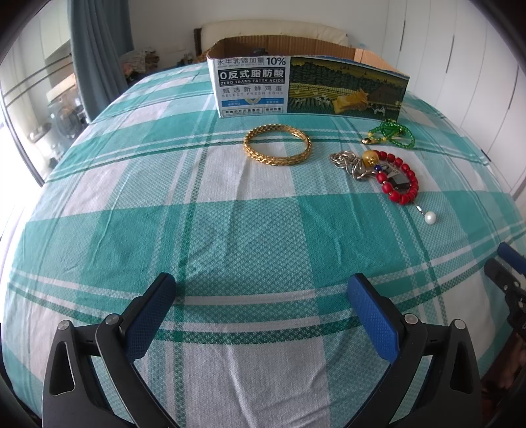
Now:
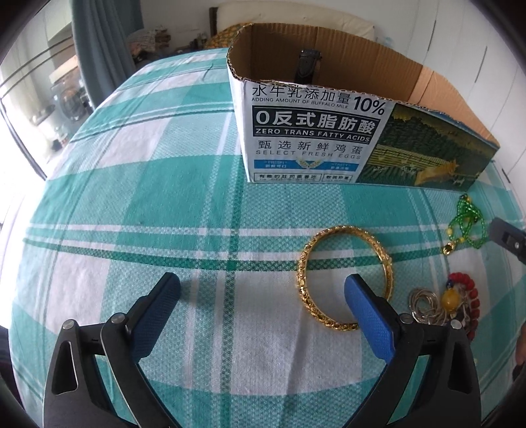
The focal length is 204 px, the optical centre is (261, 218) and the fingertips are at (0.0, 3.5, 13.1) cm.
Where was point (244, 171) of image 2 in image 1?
[217, 113]
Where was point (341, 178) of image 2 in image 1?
[275, 109]
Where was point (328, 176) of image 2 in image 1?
[267, 109]
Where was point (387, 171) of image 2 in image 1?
[306, 101]
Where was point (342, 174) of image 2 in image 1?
[276, 106]
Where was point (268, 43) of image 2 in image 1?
[235, 48]
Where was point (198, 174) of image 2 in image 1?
[190, 118]
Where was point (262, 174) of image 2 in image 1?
[227, 110]
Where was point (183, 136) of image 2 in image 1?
[181, 106]
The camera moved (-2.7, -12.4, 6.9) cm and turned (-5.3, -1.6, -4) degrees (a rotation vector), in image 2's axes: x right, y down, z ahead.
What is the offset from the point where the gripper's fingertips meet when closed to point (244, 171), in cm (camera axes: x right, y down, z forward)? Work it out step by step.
Match in image 1: (217, 113)
Lens distortion: too large to triangulate
Depth by eye ≈ 15.7 cm
Right of the camera = (x - centre x) × depth / focal length = (244 - 261) × 15.7 / 204 = -1.3 cm
Down from the camera = (y - centre y) × depth / focal length = (171 - 218) × 15.7 / 204 = -3.6 cm
Offset = (right, down, depth) - fingertips = (-1.3, -3.6, 15.7) - (0.0, 3.5, 13.1) = (-1.3, -7.1, 2.6) cm
Is that point where the fingertips would close? no
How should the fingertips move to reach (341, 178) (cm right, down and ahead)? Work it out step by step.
Match in image 1: (275, 109)
Lens distortion: too large to triangulate
Depth by eye ≈ 14.6 cm
Right of the camera ≈ 6.2 cm
Down from the camera ≈ -3.1 cm
Offset = (right, down, depth) - fingertips = (6.2, -3.1, 14.6) - (0.0, 3.5, 13.1) = (6.2, -6.6, 1.5) cm
Is that point where the fingertips would close? no
